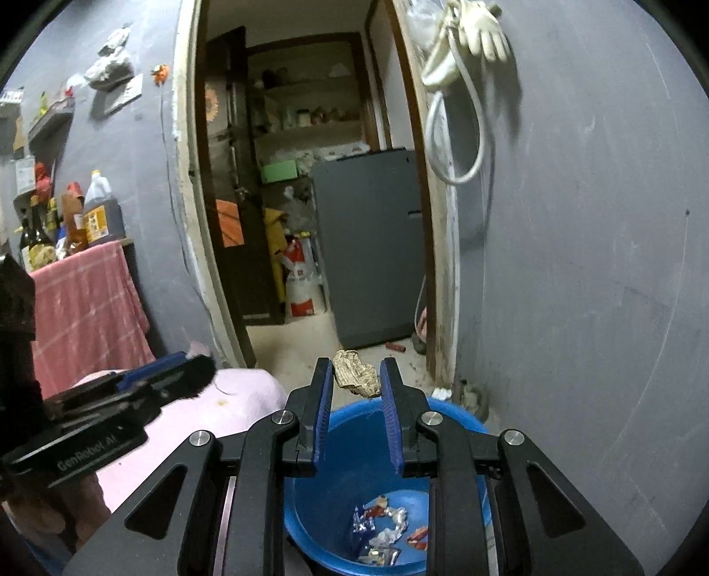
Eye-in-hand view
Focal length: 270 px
grey fridge in view: Yes
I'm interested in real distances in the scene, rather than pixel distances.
distance between pixel column 290, row 145 and pixel column 219, row 112: 619 mm
